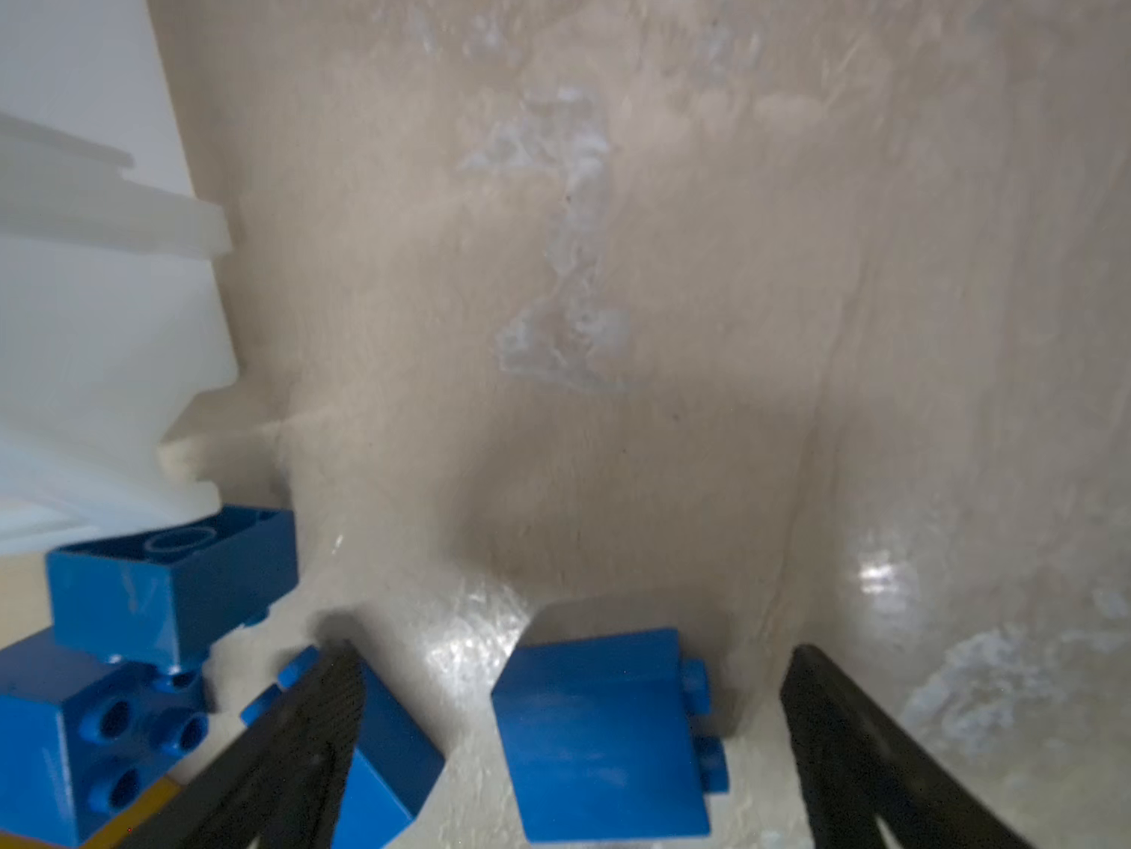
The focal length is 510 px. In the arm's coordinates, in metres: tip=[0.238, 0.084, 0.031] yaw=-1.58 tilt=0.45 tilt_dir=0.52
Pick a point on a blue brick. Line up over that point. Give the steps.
Blue brick: pixel (66, 731)
Spot straight below the gripper: (582, 646)
Error right in the picture ≈ -0.109 m
Error up in the picture ≈ -0.020 m
Picture right, in the arm's axes = (cos(yaw), sin(yaw)) = (cos(-1.58), sin(-1.58)) = (-0.009, -1.000)
Picture up, in the arm's axes = (-sin(yaw), cos(yaw)) = (1.000, -0.009)
Move = error right * picture right + error up * picture up = -0.109 * (-0.009, -1.000) + (-0.020) * (1.000, -0.009) = (-0.019, 0.109) m
Goal = tip + move = (0.238, 0.084) + (-0.019, 0.109) = (0.219, 0.193) m
Length of the move = sqrt((-0.019)^2 + 0.109^2) = 0.111 m
Already lined up (within 0.02 m)? 0.111 >= 0.02, so no
